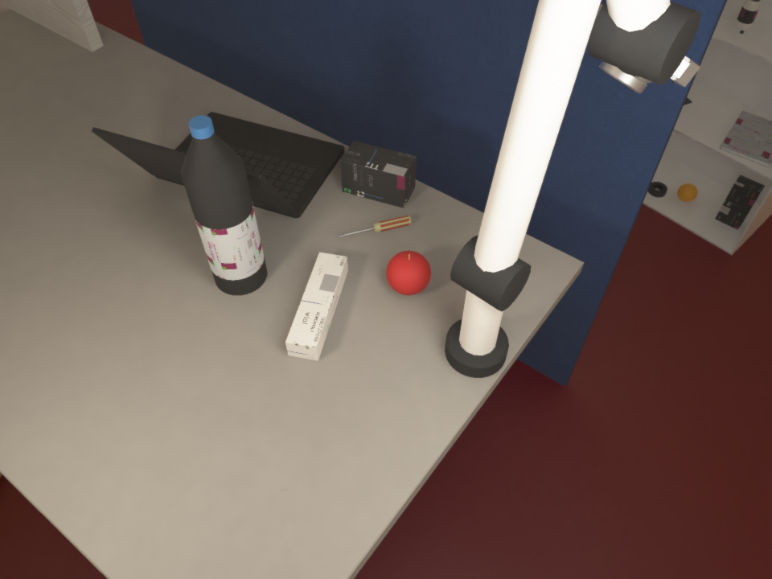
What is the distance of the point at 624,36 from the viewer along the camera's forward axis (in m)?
0.621

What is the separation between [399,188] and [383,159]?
5.9cm

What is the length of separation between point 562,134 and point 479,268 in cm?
59.2

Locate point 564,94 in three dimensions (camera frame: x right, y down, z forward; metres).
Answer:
(0.178, -0.195, 0.653)

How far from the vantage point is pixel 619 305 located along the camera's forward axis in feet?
6.579

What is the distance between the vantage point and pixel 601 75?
116.1cm

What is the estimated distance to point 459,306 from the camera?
3.470 feet

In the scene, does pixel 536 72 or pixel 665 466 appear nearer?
pixel 536 72

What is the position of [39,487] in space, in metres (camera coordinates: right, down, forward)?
(-0.460, 0.263, 0.868)

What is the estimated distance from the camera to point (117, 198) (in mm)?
1219

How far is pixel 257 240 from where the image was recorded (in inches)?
40.25

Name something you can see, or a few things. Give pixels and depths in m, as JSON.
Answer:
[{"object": "bottle", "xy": [223, 211], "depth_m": 0.926}]

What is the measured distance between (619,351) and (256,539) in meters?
1.374

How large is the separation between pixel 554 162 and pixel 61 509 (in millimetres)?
1068

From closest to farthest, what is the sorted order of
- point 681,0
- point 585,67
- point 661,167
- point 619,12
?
point 619,12 → point 681,0 → point 585,67 → point 661,167

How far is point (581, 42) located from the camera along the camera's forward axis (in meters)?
0.616

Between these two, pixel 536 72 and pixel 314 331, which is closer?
pixel 536 72

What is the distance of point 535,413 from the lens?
177.4 centimetres
